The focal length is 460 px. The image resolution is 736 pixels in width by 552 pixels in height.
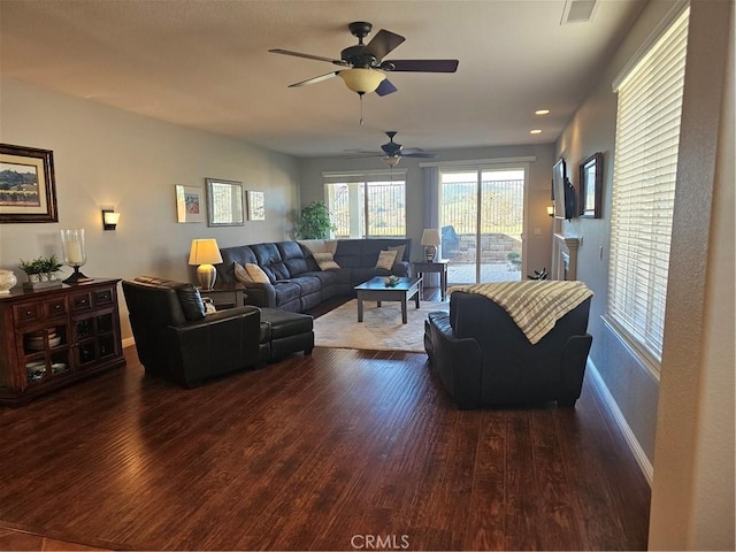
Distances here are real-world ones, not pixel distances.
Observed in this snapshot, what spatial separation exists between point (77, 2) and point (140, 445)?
2.58 m

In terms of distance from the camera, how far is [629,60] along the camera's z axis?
2.89 meters

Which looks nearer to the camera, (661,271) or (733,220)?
(733,220)

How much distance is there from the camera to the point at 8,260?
3838 millimetres

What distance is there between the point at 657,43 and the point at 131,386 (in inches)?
172

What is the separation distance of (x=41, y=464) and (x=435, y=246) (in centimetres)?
649

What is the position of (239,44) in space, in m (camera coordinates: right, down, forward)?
(-0.87, -1.58, 3.11)

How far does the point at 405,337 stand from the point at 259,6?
354cm

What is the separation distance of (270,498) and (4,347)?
2567 mm

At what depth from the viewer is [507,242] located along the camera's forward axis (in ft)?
28.0

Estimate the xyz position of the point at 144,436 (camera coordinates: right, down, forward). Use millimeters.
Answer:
(-1442, 1034, 2945)

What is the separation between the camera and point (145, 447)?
2.79m

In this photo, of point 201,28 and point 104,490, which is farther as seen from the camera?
point 201,28

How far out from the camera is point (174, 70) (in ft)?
11.9

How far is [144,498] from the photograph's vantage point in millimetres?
2289

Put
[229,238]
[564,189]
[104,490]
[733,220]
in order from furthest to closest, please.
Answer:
[229,238], [564,189], [104,490], [733,220]

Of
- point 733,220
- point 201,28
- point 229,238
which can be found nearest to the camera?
point 733,220

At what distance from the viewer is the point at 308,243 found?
8.50m

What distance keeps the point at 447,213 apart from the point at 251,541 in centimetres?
748

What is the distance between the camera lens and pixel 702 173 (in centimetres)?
133

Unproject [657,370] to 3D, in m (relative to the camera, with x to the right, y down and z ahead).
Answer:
(1.48, 0.49, 2.34)

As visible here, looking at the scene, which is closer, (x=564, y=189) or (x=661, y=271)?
(x=661, y=271)

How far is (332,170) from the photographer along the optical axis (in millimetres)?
9164
